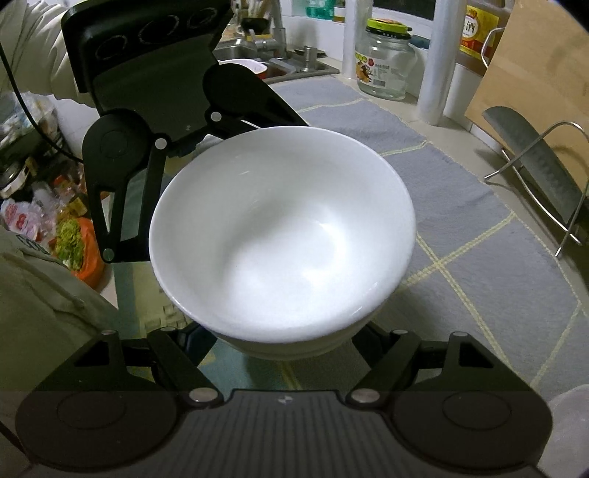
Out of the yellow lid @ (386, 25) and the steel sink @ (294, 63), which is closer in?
It looks like the yellow lid is nearer.

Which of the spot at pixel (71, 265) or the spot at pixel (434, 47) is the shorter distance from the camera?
The spot at pixel (434, 47) sits closer.

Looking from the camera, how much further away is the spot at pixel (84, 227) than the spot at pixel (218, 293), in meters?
About 1.005 m further away.

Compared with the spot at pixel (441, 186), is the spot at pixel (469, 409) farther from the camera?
nope

